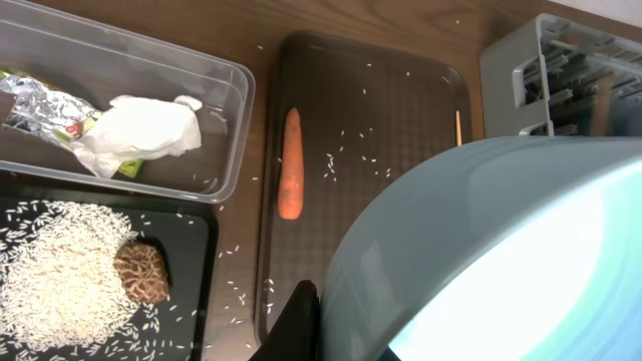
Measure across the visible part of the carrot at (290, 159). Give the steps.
Physical size ~ 13.5 cm
Endpoints: (290, 109), (290, 219)
Apparent size = 219 - 109 = 110 px
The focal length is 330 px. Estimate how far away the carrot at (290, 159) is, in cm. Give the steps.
Distance = focal length * physical size / apparent size = 330 * 13.5 / 110 = 40.5 cm
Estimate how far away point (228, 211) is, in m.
0.368
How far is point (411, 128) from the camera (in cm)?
46.4
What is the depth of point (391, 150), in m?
0.447
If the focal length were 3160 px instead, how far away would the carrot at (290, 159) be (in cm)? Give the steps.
Distance = focal length * physical size / apparent size = 3160 * 13.5 / 110 = 387.8 cm
